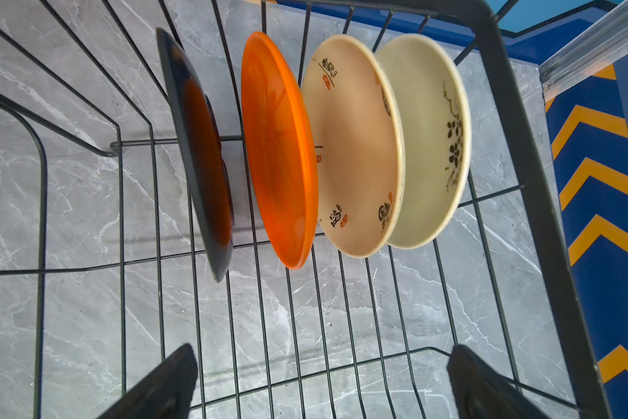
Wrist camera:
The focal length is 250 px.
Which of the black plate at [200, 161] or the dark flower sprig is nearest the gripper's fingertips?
The black plate
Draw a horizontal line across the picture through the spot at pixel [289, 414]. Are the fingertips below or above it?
Above
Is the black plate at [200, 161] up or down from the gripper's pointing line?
Up
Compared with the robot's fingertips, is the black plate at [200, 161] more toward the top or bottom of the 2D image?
Top
